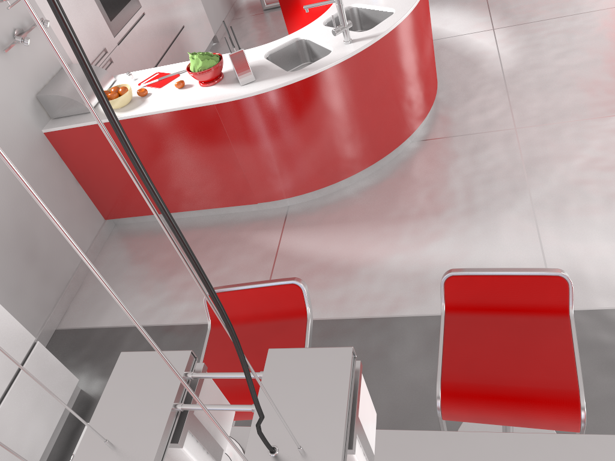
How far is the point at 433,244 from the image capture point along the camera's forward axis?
3007 millimetres

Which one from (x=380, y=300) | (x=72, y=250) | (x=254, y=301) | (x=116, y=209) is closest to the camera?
(x=254, y=301)

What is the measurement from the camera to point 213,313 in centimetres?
199

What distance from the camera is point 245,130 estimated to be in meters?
3.15

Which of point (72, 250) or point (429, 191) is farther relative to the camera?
point (72, 250)

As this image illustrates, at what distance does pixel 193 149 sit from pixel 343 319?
1.41 m

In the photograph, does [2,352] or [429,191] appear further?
[429,191]

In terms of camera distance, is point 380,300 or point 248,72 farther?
point 248,72

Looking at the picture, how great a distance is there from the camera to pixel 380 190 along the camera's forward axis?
11.4 ft

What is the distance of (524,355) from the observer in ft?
5.22

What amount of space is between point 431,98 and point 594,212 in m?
1.42

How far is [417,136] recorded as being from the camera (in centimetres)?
377

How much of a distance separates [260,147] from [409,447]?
2.30 m

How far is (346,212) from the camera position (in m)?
3.40

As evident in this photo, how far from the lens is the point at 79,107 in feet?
11.0

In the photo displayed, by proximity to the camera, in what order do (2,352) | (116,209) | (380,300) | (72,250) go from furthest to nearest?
(116,209) > (72,250) > (380,300) > (2,352)

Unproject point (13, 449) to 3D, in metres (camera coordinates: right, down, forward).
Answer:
(-1.33, 0.99, 2.41)

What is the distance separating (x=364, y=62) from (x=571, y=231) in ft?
4.82

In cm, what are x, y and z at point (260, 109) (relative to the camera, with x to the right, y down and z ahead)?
(-27, -69, 305)

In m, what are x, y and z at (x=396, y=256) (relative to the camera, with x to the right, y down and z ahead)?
(0.50, 0.14, 3.02)

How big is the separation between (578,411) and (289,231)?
2186mm

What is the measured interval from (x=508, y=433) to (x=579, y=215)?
205 cm

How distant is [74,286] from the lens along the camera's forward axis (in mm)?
3512
